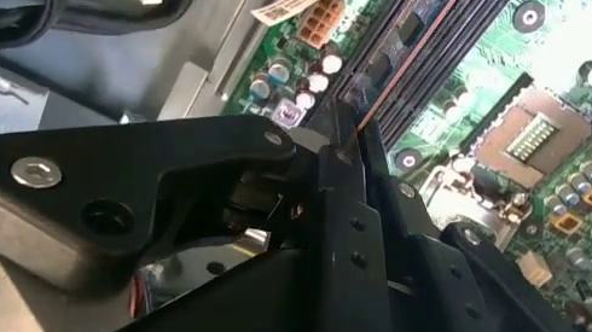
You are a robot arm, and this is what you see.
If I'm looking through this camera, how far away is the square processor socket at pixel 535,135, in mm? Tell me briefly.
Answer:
Roughly 202 millimeters from the viewpoint.
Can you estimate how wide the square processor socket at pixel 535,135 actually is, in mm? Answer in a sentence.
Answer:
I'd estimate 38 millimeters.
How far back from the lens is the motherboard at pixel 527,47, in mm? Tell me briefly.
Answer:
Looks like 182 millimeters.
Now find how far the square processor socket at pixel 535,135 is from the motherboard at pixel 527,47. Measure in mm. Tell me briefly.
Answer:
Close to 41 millimeters.
